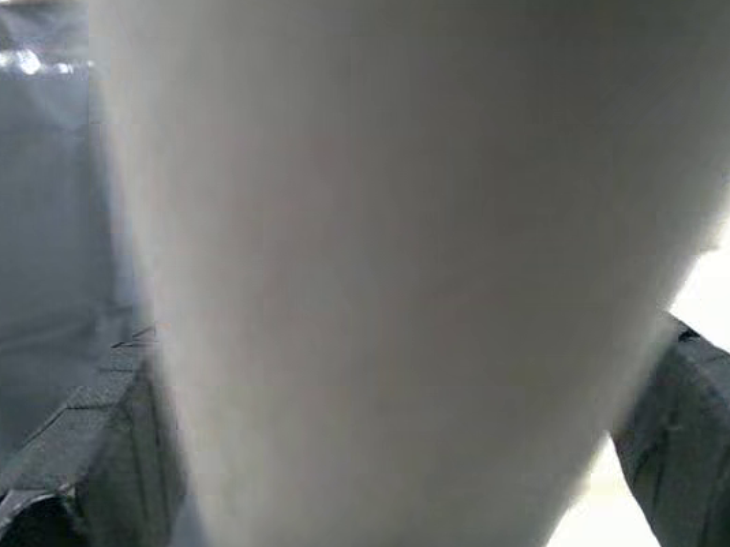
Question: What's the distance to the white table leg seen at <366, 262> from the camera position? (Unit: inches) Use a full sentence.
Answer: The white table leg seen at <366, 262> lies at roughly 1.7 inches from the camera.

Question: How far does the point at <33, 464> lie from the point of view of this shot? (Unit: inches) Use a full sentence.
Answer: Along the camera's viewing axis, the point at <33, 464> is 2.3 inches out.

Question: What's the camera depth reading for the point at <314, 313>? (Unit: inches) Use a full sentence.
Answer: The estimated depth of the point at <314, 313> from the camera is 1.8 inches.

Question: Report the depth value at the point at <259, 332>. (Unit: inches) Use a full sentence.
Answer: The camera is separated from the point at <259, 332> by 2.0 inches.

